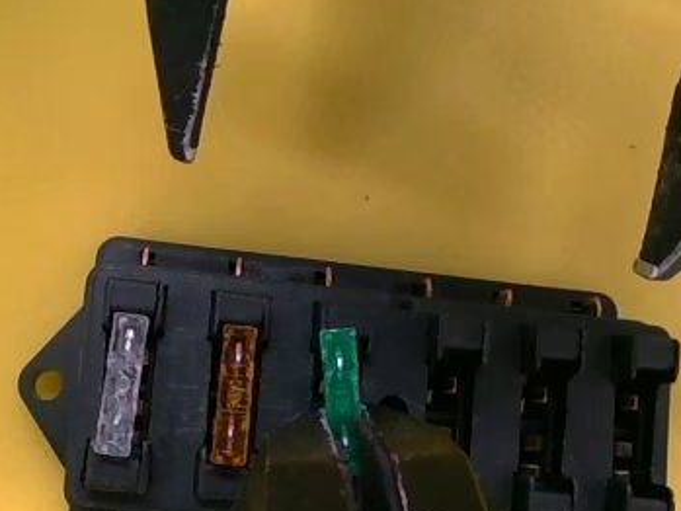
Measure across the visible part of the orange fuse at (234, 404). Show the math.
Real size ~ 2.1 cm
Edges: (228, 467), (242, 324)
Size in pixels = sqrt((242 - 228)**2 + (467 - 324)**2) = 144 px
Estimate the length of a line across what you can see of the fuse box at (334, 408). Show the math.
Real size ~ 10.5 cm
Edges: (17, 387), (668, 431)
Size in pixels = sqrt((668 - 17)**2 + (431 - 387)**2) = 652 px
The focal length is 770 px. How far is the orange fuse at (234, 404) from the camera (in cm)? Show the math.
Depth = focal length * real size / size in pixels = 770 * 2.1 / 144 = 11.2 cm
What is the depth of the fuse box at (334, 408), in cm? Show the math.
Depth = focal length * real size / size in pixels = 770 * 10.5 / 652 = 12.4 cm
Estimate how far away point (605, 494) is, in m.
0.118
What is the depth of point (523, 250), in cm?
14.2
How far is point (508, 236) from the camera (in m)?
0.142
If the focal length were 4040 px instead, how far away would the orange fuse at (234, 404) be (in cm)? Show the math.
Depth = focal length * real size / size in pixels = 4040 * 2.1 / 144 = 58.9 cm
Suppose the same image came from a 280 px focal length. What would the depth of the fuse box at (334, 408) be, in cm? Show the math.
Depth = focal length * real size / size in pixels = 280 * 10.5 / 652 = 4.5 cm
